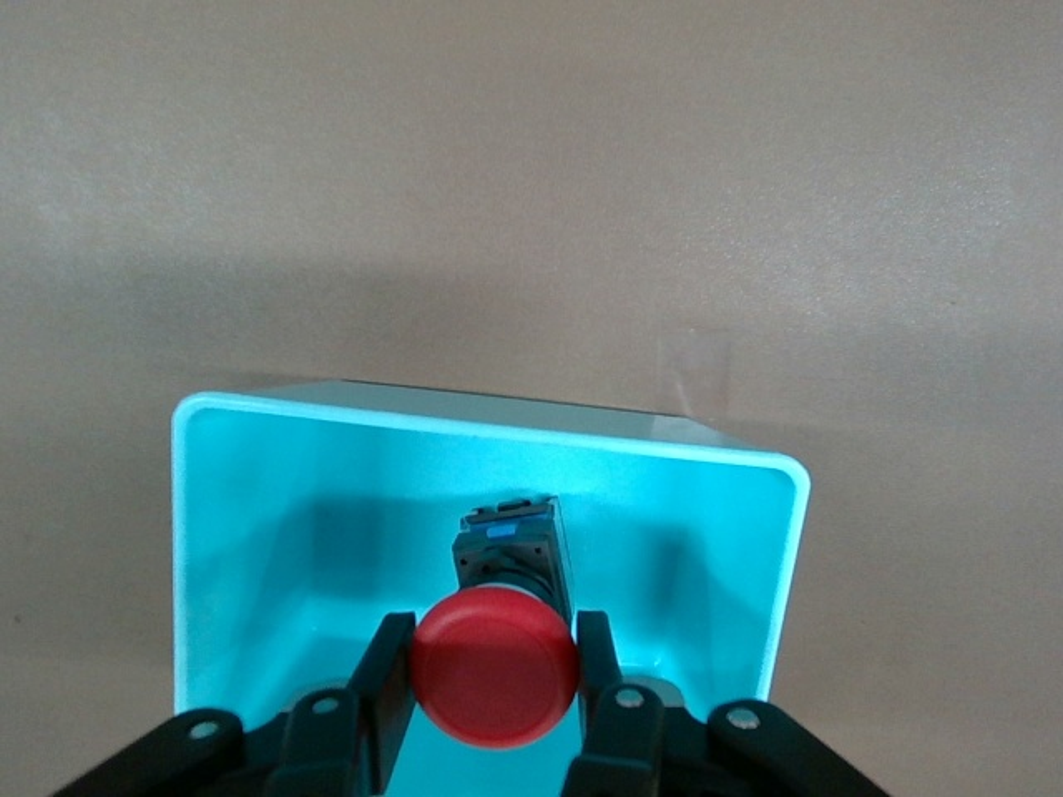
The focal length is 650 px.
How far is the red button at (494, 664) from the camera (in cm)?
15.2
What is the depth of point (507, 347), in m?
0.212
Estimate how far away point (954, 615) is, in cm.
23.2
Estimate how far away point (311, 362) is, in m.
0.214
